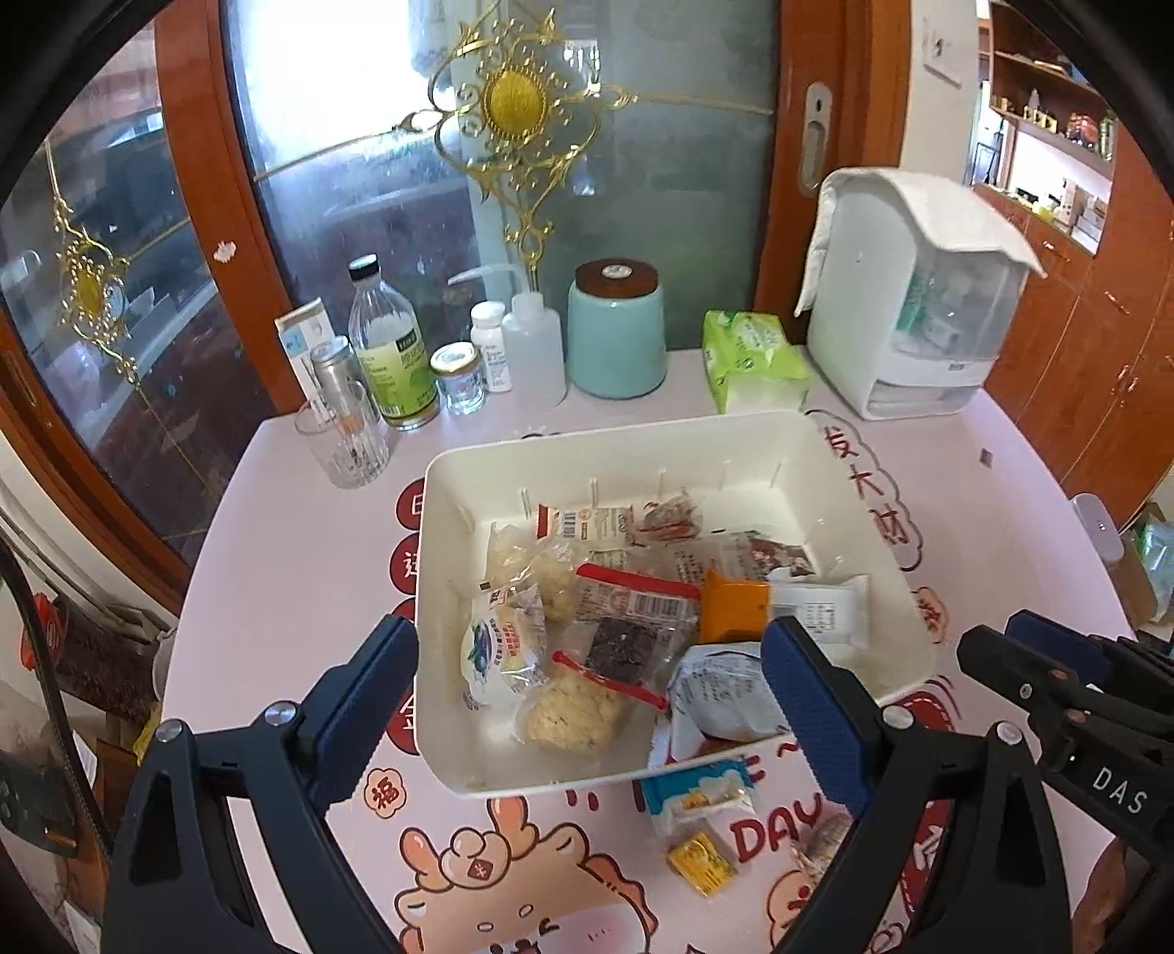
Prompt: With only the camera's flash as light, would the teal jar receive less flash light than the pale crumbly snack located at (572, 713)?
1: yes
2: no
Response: 1

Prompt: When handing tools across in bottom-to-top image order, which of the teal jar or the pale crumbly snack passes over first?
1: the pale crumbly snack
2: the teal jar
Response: 1

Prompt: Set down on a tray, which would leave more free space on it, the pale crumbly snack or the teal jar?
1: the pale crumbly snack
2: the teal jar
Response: 1

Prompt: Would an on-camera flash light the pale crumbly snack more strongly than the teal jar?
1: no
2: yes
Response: 2

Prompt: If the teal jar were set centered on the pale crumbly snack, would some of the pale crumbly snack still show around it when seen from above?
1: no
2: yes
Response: 1

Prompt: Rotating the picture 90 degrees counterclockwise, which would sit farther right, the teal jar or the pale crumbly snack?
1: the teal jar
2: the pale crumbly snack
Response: 2

